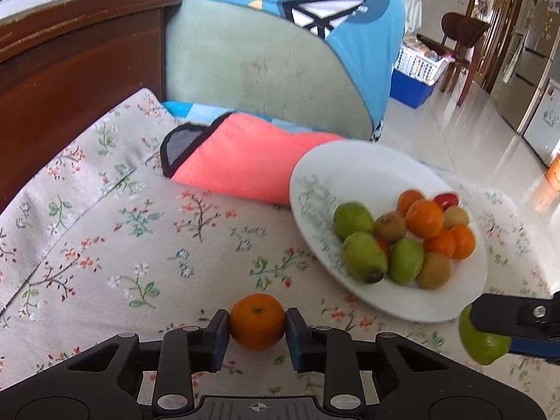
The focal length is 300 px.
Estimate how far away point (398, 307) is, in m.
0.184
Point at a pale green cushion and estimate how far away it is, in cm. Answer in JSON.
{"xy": [256, 74], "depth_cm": 35.2}
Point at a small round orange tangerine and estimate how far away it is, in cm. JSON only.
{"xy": [258, 322], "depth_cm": 13.2}
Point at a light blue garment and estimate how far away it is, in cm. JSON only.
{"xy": [358, 23], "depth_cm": 26.2}
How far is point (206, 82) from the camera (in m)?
0.377
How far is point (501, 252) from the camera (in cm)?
25.9
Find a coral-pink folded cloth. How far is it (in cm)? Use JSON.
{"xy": [244, 161], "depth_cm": 25.3}
